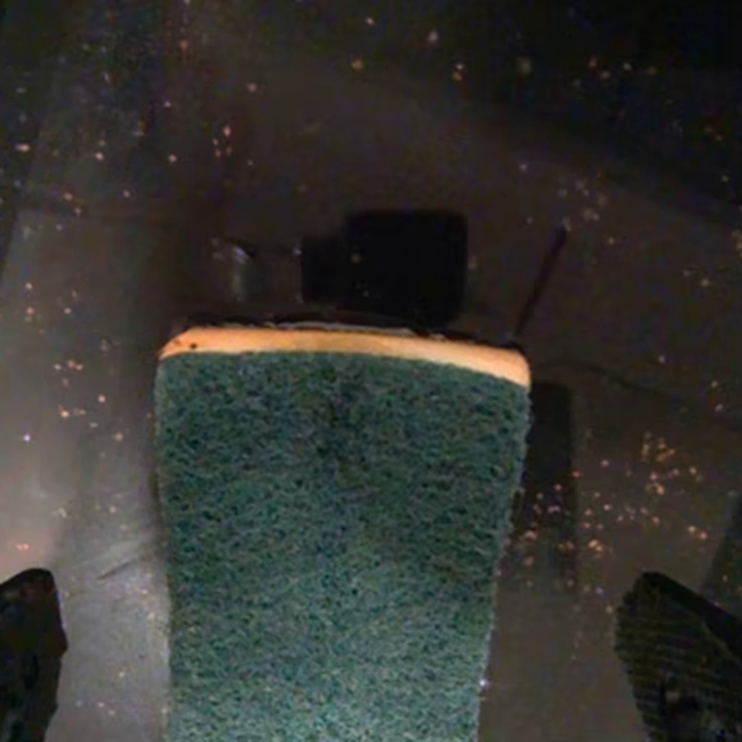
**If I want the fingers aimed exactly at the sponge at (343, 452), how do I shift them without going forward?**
1 mm to the right, then 15 mm up

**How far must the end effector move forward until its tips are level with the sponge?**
19 mm

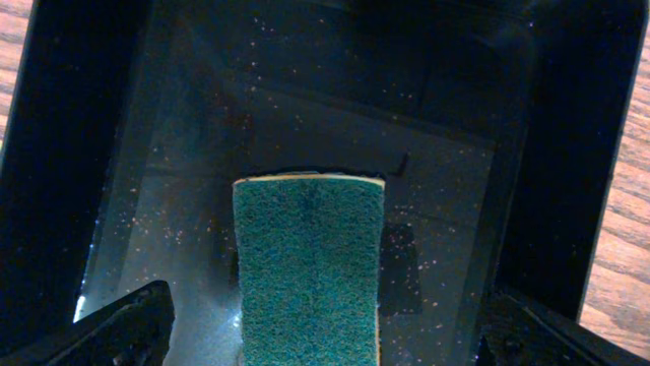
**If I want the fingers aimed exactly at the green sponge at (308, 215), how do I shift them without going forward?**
6 mm to the left, then 11 mm up

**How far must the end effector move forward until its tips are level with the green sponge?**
29 mm

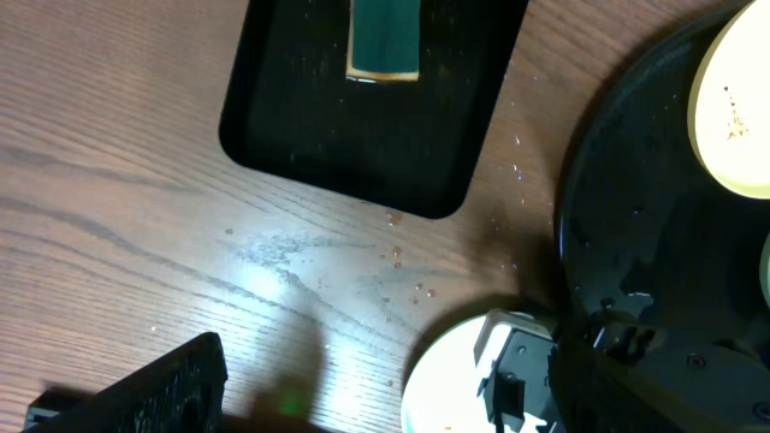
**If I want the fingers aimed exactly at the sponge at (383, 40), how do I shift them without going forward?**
3 mm to the left, then 63 mm up

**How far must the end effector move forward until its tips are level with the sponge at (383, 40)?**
239 mm

